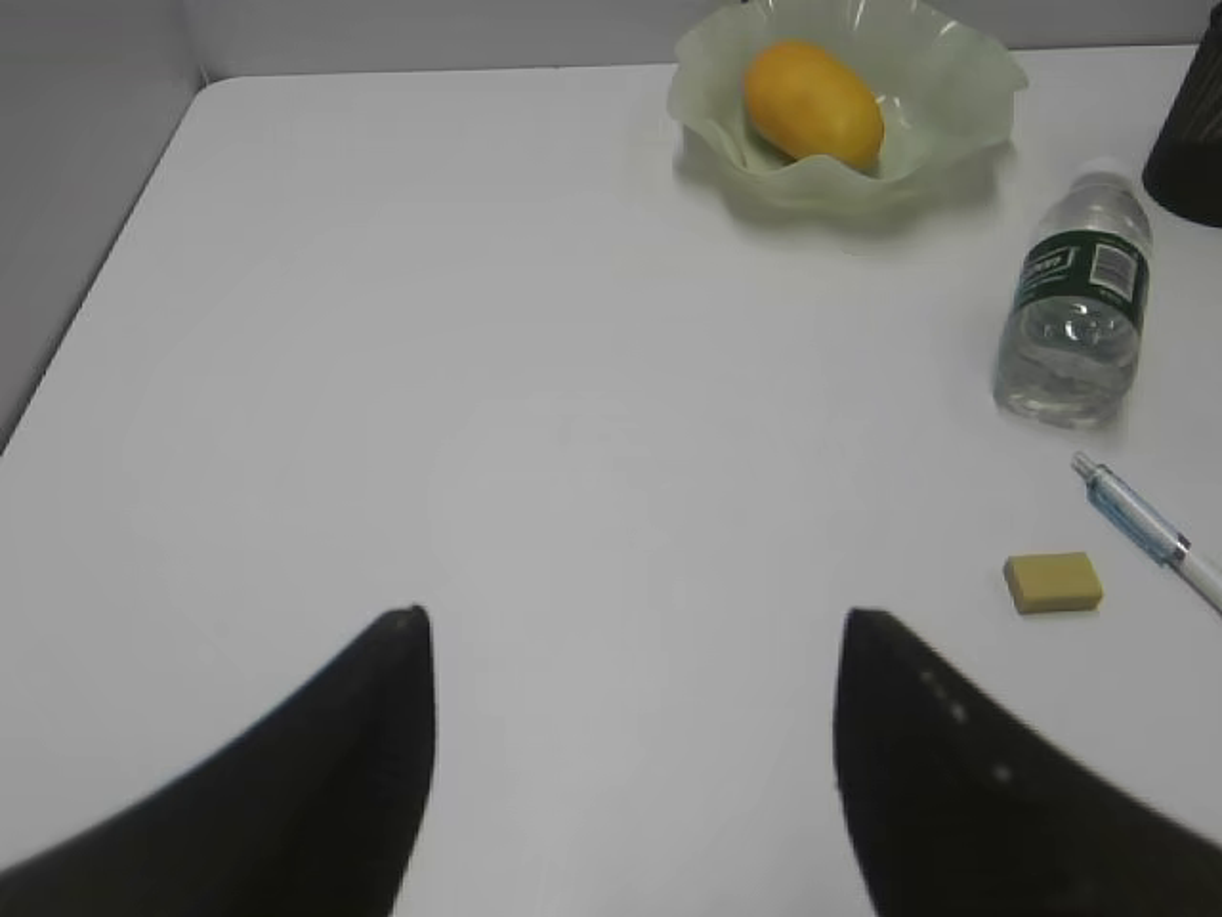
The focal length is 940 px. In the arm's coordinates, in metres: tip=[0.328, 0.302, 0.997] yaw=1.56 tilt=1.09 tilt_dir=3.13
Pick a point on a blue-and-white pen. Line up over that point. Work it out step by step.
Blue-and-white pen: at (1146, 537)
Where the gripper would land: below the image
Gap right in the image ≈ 0.224 m
Gap up in the image ≈ 0.180 m
Image right, in the arm's axes = (cos(yaw), sin(yaw)) = (cos(1.56), sin(1.56)) = (0.011, 1.000)
Image up, in the arm's axes = (-sin(yaw), cos(yaw)) = (-1.000, 0.011)
Move = gap right * image right + gap up * image up = 0.224 * (0.011, 1.000) + 0.180 * (-1.000, 0.011) = (-0.178, 0.226) m
New position = tip + move = (0.328, 0.302) + (-0.178, 0.226) = (0.150, 0.528) m
Length of the move = sqrt((-0.178)^2 + 0.226^2) = 0.288 m
Already lined up (within 0.02 m)? 0.288 >= 0.02, so no
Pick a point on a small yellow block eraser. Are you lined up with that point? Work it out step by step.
Small yellow block eraser: at (1051, 583)
Where the gripper would land: below the image
Gap right in the image ≈ 0.174 m
Gap up in the image ≈ 0.154 m
Image right, in the arm's axes = (cos(yaw), sin(yaw)) = (cos(1.56), sin(1.56)) = (0.011, 1.000)
Image up, in the arm's axes = (-sin(yaw), cos(yaw)) = (-1.000, 0.011)
Move = gap right * image right + gap up * image up = 0.174 * (0.011, 1.000) + 0.154 * (-1.000, 0.011) = (-0.152, 0.176) m
New position = tip + move = (0.328, 0.302) + (-0.152, 0.176) = (0.176, 0.478) m
Length of the move = sqrt((-0.152)^2 + 0.176^2) = 0.233 m
Lined up (within 0.02 m)? 0.233 >= 0.02, so no
